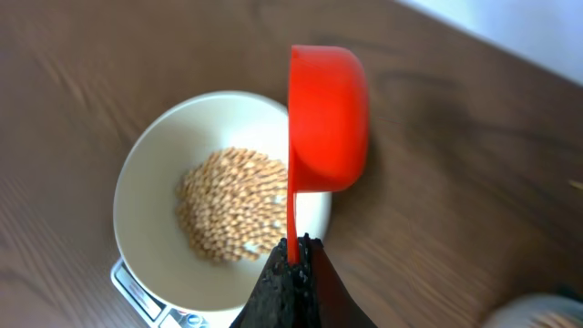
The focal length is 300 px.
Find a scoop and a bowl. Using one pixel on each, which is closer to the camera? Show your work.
Scoop: at (329, 91), depth: about 9.8 cm
Bowl: at (221, 119), depth: about 26.2 cm
Compare the depths: 9.8 < 26.2
Answer: scoop
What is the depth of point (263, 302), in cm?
6.6
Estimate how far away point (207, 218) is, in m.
0.277
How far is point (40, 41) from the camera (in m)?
0.432
